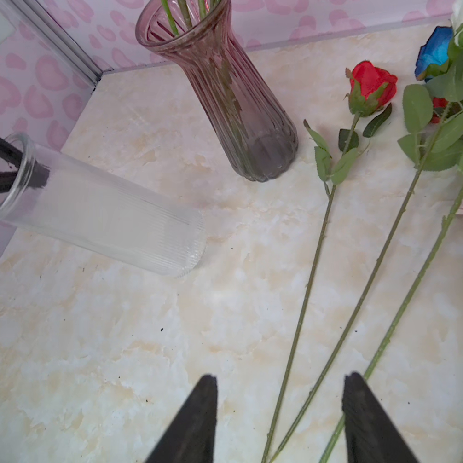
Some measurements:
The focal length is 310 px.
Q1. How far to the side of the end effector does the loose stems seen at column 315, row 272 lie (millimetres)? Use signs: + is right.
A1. 48

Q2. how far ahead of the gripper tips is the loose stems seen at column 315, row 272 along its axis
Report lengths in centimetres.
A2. 22.6

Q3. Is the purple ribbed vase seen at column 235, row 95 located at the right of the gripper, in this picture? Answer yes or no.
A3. No.

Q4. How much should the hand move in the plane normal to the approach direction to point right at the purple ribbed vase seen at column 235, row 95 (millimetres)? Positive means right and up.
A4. [-39, 47]

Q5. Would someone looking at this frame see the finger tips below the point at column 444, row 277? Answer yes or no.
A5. Yes.

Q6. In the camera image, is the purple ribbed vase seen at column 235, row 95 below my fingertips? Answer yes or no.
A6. No.

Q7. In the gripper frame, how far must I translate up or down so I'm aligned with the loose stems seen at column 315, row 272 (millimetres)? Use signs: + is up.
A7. -127

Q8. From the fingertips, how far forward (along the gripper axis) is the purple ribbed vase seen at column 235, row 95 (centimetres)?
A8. 27.9

